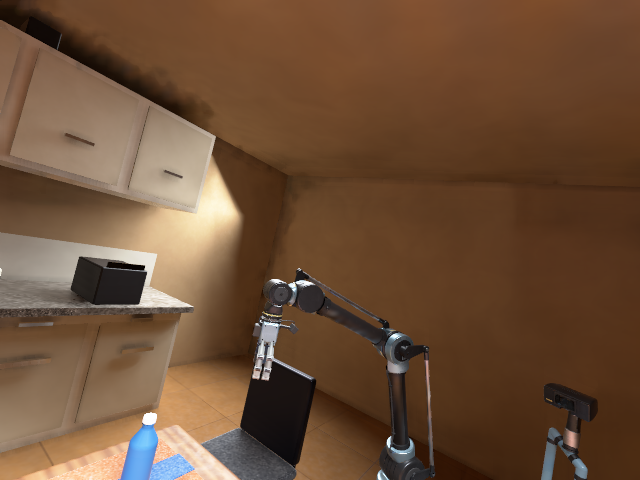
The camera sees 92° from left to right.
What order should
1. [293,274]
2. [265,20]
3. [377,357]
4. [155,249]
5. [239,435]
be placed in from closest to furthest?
[265,20] < [239,435] < [155,249] < [377,357] < [293,274]

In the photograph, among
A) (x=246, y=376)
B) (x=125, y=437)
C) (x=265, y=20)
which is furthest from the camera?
(x=246, y=376)

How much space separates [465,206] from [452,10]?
7.394 feet

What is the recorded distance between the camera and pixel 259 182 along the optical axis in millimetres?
4197

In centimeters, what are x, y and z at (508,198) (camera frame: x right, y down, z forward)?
(184.0, -40.5, 302.4)

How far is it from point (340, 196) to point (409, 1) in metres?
2.849

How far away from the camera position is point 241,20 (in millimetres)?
1611

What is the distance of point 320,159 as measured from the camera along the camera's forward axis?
3.574 metres

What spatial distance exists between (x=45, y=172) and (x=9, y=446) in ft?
5.603

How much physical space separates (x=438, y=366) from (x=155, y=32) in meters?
3.558

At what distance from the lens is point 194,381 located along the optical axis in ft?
10.836

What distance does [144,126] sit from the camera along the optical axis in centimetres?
235.1

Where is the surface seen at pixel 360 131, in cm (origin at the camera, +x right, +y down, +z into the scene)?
(34.1, -91.4, 261.1)

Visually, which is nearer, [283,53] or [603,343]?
[283,53]

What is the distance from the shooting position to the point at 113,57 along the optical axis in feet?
7.489

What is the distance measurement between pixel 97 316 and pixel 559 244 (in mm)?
3767

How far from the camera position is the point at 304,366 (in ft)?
12.986

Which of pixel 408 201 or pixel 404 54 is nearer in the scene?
pixel 404 54

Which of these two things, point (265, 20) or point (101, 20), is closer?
point (265, 20)

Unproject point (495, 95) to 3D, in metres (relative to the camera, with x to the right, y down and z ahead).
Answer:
(0.998, -0.822, 1.763)

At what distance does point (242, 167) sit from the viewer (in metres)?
3.929

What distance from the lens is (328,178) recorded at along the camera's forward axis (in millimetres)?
4261

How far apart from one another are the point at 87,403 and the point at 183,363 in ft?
4.780
